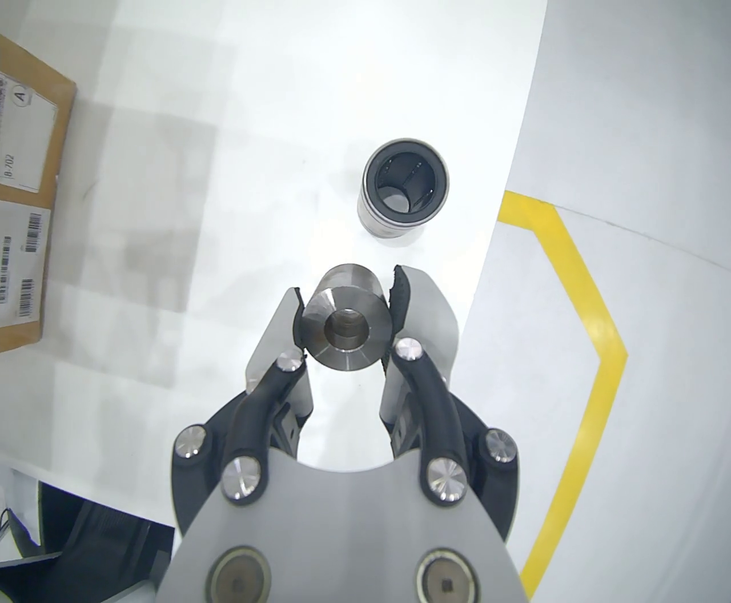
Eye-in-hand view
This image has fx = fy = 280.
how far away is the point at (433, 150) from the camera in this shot approx. 156 millimetres
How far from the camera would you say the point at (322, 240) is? approx. 230 millimetres
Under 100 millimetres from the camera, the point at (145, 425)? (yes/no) no
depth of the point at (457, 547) approx. 47 millimetres
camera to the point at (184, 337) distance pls approx. 238 millimetres
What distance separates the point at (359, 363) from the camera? approx. 108 millimetres
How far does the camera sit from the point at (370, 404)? approx. 244 millimetres
